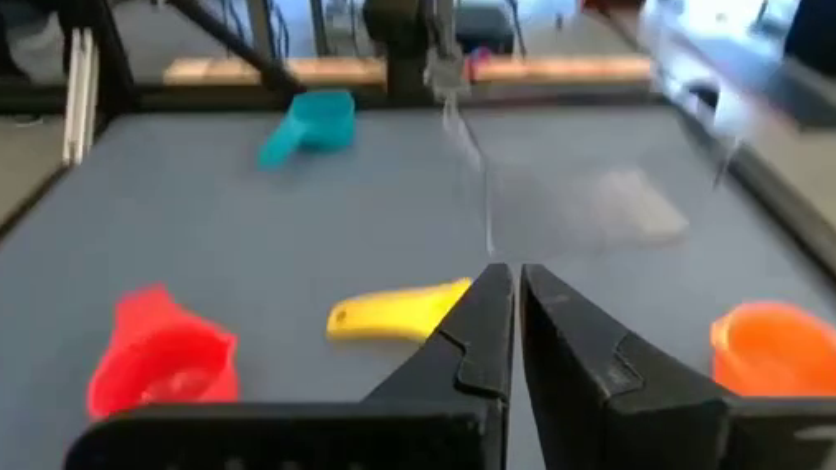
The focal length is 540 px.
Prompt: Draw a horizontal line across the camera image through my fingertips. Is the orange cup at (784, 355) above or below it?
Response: The orange cup at (784, 355) appears below the fingertips in the camera image.

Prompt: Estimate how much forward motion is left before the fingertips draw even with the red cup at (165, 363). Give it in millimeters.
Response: The red cup at (165, 363) is 198 millimeters ahead.

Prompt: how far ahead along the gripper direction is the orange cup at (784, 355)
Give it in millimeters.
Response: 213 millimeters ahead.

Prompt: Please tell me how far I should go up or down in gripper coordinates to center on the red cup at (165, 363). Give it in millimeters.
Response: The TCP, moving up or down in the gripper's frame to center on the red cup at (165, 363), needs to go 168 millimeters down.

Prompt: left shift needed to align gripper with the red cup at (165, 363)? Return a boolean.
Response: True

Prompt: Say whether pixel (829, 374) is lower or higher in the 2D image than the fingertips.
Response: In the 2D image, pixel (829, 374) appears lower than the fingertips.

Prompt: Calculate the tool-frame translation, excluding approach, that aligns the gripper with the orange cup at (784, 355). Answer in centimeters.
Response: Move the gripper 20.2 centimeters right and 17.1 centimeters down.

